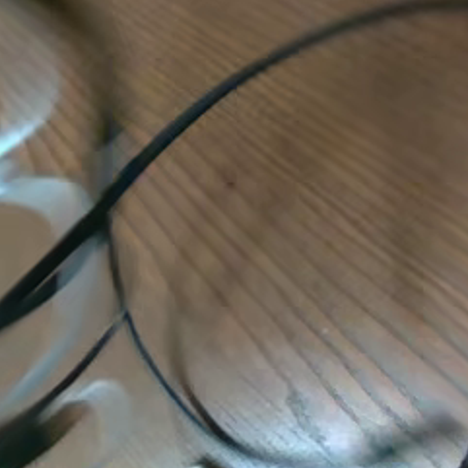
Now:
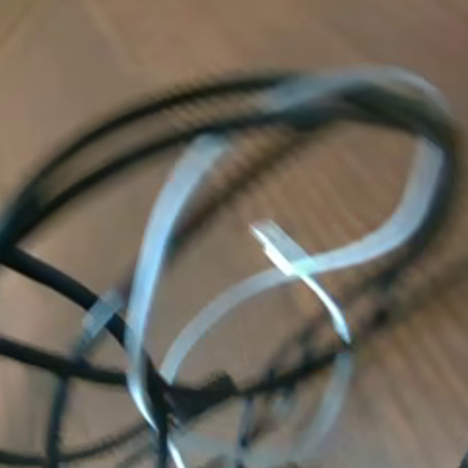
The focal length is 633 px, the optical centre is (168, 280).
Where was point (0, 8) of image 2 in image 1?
out of view
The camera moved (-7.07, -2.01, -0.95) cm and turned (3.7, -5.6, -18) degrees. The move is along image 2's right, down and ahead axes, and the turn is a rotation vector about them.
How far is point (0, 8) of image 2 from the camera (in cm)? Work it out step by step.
In image 1: out of view, so can't triangulate
Depth ≈ 80.5 cm
